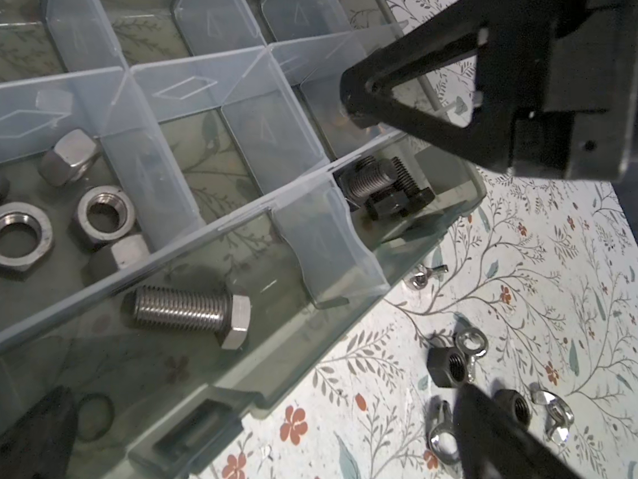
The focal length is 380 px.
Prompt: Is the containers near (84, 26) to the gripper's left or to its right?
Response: Left, that's it.

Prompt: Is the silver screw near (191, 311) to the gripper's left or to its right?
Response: Left, that's it.

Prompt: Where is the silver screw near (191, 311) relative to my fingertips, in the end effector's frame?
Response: It's 3.1 centimeters to the left, 2.9 centimeters down and 6.1 centimeters forward.

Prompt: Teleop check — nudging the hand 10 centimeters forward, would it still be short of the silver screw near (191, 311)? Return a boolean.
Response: False

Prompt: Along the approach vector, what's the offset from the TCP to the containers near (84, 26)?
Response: Approx. 10.4 centimeters.

